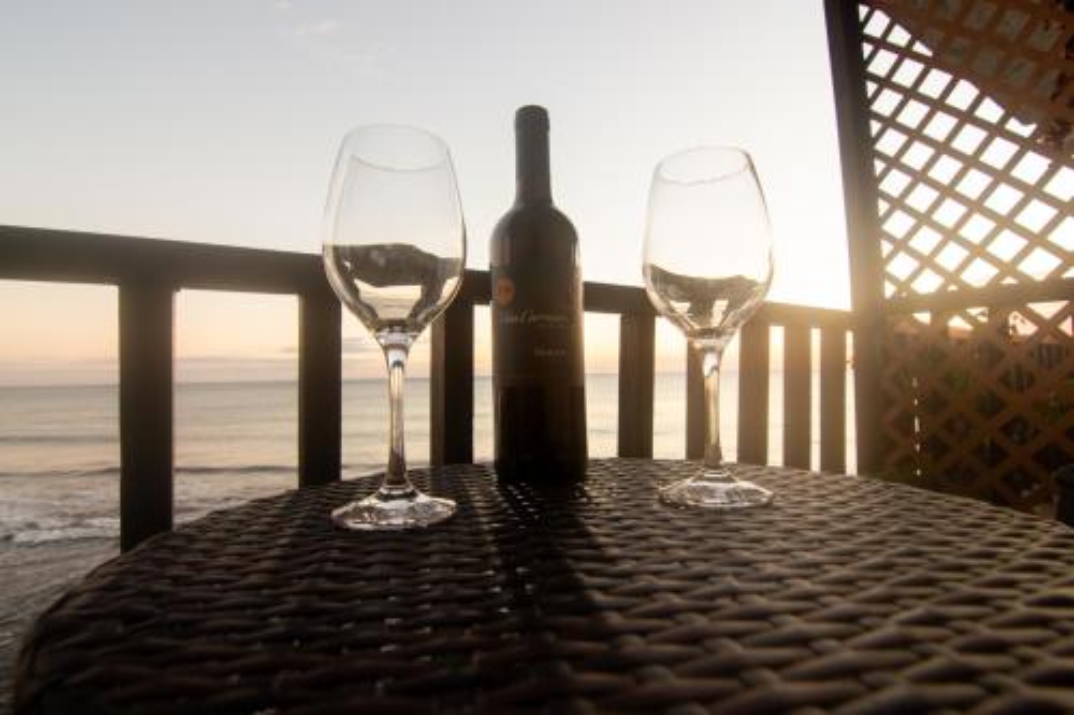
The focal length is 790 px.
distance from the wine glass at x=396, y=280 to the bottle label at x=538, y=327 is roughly five inches
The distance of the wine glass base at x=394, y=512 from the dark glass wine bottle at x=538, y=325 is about seven inches.
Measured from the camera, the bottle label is twenty-three inches away.
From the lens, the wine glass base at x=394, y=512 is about twenty inches away.
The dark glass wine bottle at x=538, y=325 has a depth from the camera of twenty-three inches.
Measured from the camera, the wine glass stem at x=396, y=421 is twenty inches away.
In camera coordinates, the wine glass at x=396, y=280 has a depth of twenty inches.
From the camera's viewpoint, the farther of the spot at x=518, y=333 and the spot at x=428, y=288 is the spot at x=518, y=333.
